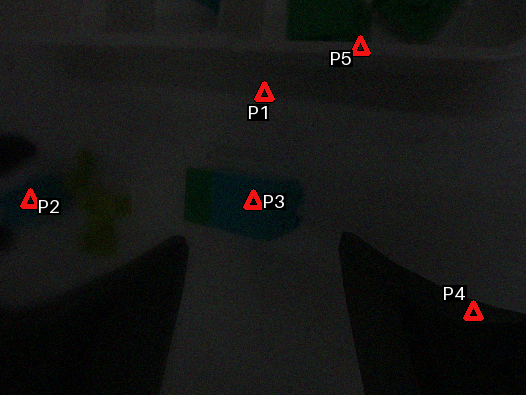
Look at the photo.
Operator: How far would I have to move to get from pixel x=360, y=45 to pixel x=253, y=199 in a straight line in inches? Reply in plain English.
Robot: Roughly 3.6 in in a straight line.
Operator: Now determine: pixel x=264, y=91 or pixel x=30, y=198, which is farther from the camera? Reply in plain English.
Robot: Probably pixel x=30, y=198.
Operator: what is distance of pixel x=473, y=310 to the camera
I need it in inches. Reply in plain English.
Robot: I'd estimate 2.7 in.
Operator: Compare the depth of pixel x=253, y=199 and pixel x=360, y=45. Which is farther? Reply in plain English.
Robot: I think pixel x=253, y=199.
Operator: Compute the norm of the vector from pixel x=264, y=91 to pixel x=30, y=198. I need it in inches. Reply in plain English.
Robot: It comes to 8.6 in.
